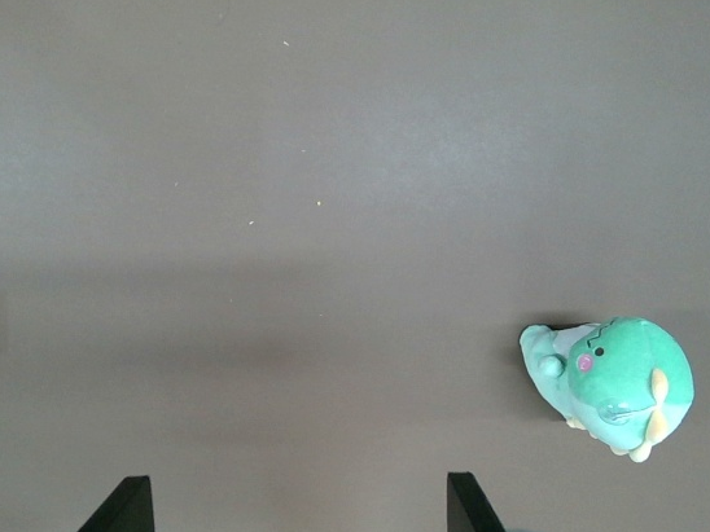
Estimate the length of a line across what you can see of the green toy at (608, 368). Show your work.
Actual size: about 13.4 cm
Endpoints: (568, 329), (672, 432)
Size in the image = sqrt((672 - 568)^2 + (432 - 329)^2) = 146 px
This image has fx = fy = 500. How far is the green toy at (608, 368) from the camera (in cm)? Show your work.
Depth = focal length * actual size / size in the image = 500 * 13.4 / 146 = 45.9 cm
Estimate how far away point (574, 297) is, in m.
0.595
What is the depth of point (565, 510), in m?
0.653
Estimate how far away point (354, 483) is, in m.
0.656
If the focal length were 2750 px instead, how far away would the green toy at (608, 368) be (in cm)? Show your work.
Depth = focal length * actual size / size in the image = 2750 * 13.4 / 146 = 252.4 cm
